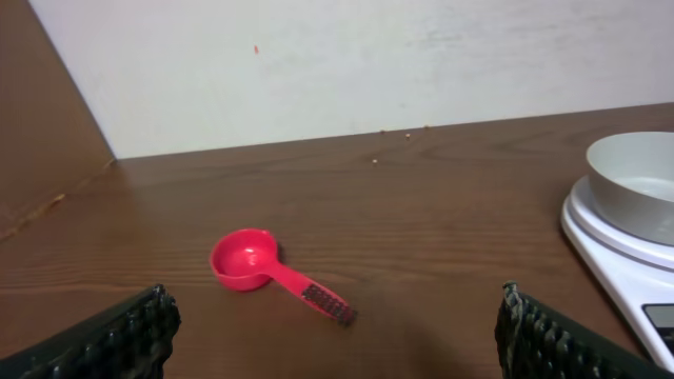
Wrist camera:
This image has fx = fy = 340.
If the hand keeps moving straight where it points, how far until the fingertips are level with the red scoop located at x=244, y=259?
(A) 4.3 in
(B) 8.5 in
(B) 8.5 in
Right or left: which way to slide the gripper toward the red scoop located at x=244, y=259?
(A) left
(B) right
(A) left
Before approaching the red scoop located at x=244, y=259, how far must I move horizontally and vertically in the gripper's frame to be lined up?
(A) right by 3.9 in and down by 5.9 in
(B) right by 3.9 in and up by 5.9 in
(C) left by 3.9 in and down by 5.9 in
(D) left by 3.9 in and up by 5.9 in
(C) left by 3.9 in and down by 5.9 in
